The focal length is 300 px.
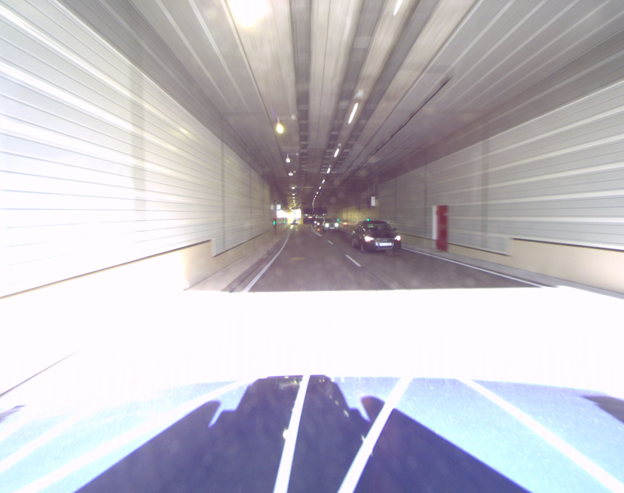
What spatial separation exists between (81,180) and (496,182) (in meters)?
10.1

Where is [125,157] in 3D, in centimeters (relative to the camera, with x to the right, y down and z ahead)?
(-283, -134, 442)

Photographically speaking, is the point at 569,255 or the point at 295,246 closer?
the point at 569,255

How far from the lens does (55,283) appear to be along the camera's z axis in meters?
3.26

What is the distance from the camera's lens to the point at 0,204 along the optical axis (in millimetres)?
2624

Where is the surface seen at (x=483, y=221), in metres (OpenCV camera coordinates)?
(5.58, -0.82, 9.87)

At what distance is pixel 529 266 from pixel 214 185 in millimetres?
8848

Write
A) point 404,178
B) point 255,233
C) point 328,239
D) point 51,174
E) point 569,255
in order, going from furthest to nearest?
point 328,239 > point 404,178 > point 255,233 > point 569,255 > point 51,174

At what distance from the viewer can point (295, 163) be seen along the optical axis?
17696 mm

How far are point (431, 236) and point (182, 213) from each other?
1137cm

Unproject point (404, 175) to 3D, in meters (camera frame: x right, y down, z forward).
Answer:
(5.48, -4.19, 17.57)

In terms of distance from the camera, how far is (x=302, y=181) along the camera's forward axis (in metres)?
25.9

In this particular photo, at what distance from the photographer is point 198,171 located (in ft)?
24.5

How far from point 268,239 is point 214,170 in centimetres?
1336

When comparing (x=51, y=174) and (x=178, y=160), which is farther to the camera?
(x=178, y=160)

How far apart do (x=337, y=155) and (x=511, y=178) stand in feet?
28.5

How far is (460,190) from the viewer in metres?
11.2

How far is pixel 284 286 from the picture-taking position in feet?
25.4

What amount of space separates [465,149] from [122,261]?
11159mm

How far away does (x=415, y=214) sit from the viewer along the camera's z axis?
16.1 meters

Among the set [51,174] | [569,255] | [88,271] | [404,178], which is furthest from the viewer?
[404,178]

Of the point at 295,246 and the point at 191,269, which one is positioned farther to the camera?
the point at 295,246

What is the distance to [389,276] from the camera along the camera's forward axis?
8672 millimetres
